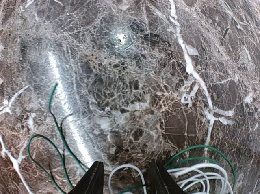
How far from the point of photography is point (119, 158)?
10.8cm

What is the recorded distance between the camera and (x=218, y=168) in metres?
0.098

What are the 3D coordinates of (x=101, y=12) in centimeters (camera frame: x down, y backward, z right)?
(-8.3, -11.7, -2.5)

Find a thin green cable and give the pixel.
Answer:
[48,140]

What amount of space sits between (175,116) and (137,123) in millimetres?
31

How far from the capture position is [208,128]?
10.1cm

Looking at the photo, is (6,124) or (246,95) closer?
(246,95)

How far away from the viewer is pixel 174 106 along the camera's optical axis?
0.346 ft

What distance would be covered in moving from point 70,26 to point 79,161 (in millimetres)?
129

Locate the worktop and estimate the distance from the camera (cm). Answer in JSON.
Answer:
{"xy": [134, 93], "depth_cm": 10.9}

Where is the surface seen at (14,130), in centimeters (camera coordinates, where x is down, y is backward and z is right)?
(3.8, -12.0, -12.6)

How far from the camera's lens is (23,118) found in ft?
0.391

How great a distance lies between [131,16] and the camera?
11.3 cm

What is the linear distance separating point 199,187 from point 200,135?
0.172 ft

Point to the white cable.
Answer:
(128,166)

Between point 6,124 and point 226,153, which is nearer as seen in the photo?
point 226,153

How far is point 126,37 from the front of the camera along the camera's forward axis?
0.113m

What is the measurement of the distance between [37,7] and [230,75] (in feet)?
0.758

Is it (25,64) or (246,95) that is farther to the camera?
(25,64)

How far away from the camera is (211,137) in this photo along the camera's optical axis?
0.330ft
